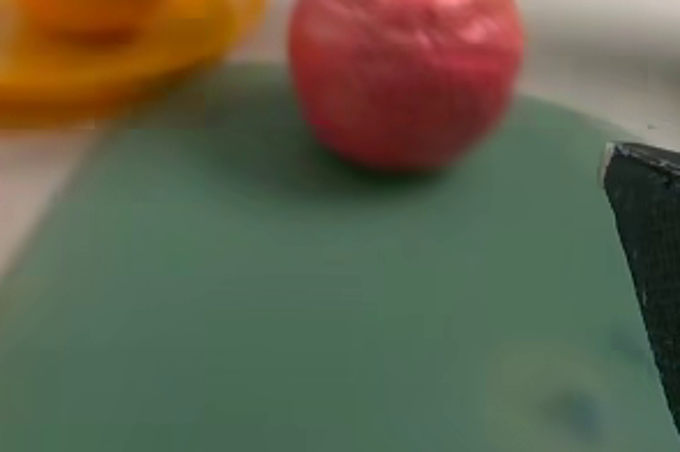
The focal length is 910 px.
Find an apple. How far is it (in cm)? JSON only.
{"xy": [406, 28], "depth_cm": 28.3}
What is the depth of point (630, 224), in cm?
9.9
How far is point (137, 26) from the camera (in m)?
0.388
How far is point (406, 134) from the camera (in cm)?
29.3
